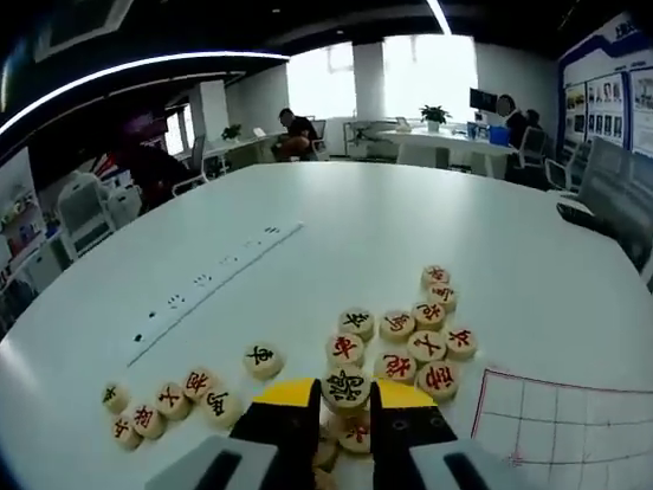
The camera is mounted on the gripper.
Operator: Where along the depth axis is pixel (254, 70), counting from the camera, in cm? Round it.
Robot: 486 cm
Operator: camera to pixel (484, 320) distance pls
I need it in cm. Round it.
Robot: 17 cm
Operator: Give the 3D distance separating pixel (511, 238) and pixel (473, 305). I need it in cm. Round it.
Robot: 17 cm
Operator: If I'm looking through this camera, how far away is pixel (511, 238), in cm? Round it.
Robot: 28 cm
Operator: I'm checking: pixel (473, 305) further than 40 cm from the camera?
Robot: no
